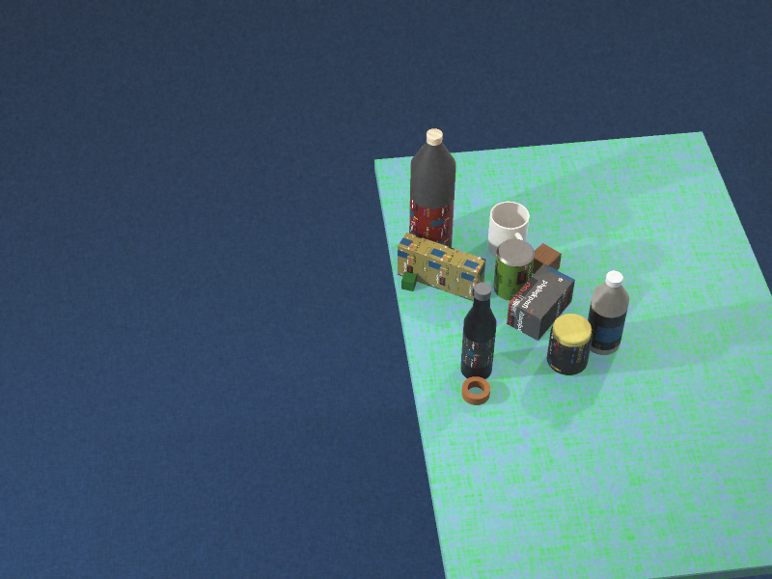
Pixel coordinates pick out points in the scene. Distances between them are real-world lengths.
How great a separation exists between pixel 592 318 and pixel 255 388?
1.237 meters

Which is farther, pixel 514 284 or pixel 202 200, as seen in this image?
pixel 202 200

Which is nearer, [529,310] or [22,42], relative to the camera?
[529,310]

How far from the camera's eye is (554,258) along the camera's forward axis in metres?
2.662

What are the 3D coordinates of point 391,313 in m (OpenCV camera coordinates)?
(0.015, 0.065, 3.650)

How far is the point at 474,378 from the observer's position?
8.184 ft

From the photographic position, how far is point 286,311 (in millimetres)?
3654

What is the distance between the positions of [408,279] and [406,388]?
0.872m

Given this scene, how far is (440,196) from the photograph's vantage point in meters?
2.578

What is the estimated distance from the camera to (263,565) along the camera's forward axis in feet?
10.280

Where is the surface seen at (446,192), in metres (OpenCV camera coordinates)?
(0.117, -0.188, 2.578)

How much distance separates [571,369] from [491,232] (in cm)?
35.3

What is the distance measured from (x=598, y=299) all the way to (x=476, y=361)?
0.834ft

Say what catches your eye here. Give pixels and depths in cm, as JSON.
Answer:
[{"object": "box", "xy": [440, 265], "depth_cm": 261.4}, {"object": "block", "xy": [408, 281], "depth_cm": 264.9}]

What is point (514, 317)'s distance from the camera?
2.576 meters

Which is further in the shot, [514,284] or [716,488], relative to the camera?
[514,284]

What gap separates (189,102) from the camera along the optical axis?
423.2 centimetres

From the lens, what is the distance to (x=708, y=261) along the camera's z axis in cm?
272.0
